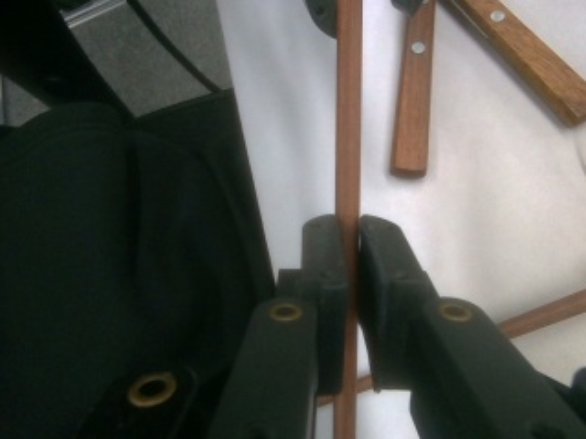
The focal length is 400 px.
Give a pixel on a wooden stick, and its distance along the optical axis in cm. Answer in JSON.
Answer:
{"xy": [347, 110], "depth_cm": 9.2}

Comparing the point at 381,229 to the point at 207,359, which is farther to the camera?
the point at 207,359

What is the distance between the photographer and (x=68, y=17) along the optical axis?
1.190 meters

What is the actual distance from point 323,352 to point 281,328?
14 millimetres

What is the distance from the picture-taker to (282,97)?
0.685 feet

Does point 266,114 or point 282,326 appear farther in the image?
point 266,114

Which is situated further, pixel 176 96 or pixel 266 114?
pixel 176 96

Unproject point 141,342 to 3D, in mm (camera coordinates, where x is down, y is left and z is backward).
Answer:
(63, 77, -206)

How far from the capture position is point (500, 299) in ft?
0.521

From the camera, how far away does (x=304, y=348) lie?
0.198 ft

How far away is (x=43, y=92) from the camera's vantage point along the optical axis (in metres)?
0.372

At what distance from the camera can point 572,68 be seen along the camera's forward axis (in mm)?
163

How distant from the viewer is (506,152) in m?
0.172

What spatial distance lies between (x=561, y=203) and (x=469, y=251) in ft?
0.140

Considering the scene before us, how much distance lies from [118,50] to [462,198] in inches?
46.50

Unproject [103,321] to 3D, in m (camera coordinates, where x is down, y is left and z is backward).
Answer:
(0.051, 0.094, -0.202)

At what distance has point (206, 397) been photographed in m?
0.060

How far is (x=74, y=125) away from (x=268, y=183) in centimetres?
12.5
